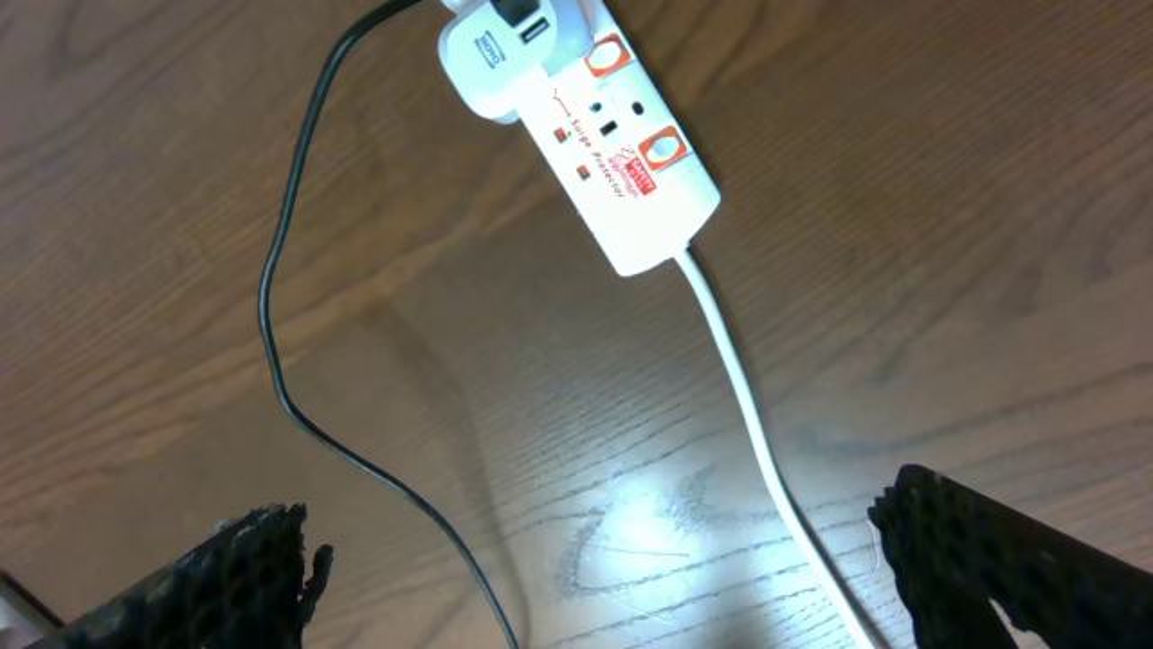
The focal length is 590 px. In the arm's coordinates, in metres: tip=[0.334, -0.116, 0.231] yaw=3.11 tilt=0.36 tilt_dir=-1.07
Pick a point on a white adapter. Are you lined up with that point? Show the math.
White adapter: at (505, 53)
Where the gripper would land: (654, 334)
Offset right in the image ≈ -0.065 m
Offset up in the image ≈ 0.134 m
Image right, in the arm's axes = (cos(yaw), sin(yaw)) = (cos(3.11), sin(3.11)) = (-1.000, 0.032)
Image up, in the arm's axes = (-sin(yaw), cos(yaw)) = (-0.032, -1.000)
Move = offset right × image right + offset up × image up = -0.065 × (-1.000, 0.032) + 0.134 × (-0.032, -1.000) = (0.061, -0.136) m
Goal = tip + move = (0.334, -0.116) + (0.061, -0.136) = (0.395, -0.252) m
Distance to move = √(0.061² + (-0.136)²) = 0.149 m
Lined up (within 0.02 m)? 0.149 ≥ 0.02, so no
